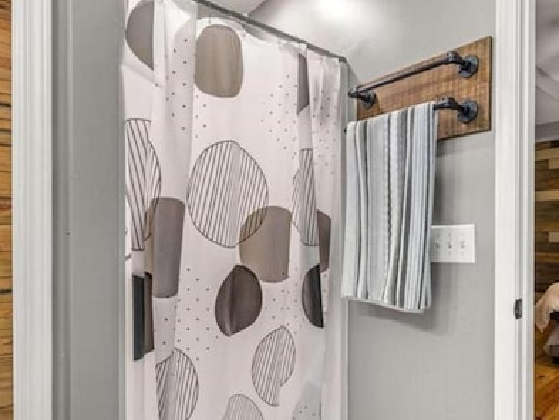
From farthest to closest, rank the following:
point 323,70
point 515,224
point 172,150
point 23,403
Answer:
point 323,70, point 172,150, point 515,224, point 23,403

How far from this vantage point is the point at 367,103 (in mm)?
1537

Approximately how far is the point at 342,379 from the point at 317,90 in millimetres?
1183

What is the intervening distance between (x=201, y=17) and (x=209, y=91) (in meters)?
0.24

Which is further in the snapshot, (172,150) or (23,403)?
(172,150)

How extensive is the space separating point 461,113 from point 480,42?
0.71ft

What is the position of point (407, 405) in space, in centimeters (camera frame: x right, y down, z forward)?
(46, 70, 130)

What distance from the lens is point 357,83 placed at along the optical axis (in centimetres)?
161

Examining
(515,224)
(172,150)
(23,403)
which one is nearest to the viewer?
(23,403)

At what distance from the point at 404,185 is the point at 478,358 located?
0.59 metres

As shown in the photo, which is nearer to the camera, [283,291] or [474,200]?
[474,200]

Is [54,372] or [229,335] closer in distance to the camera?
[54,372]

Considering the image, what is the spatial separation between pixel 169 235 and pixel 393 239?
0.70m

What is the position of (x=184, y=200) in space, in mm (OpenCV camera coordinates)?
(-280, -26, 1270)

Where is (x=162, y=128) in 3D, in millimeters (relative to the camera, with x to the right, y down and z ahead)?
(-330, -234, 1244)

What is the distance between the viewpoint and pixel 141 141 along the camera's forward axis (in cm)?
121

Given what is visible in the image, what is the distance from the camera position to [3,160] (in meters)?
1.71

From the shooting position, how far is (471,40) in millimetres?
1182

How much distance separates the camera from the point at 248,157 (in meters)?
1.39

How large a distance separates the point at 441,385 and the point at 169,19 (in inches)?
56.6

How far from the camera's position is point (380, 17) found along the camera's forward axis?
4.93 ft

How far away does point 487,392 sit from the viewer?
106 cm

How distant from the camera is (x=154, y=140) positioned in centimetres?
123
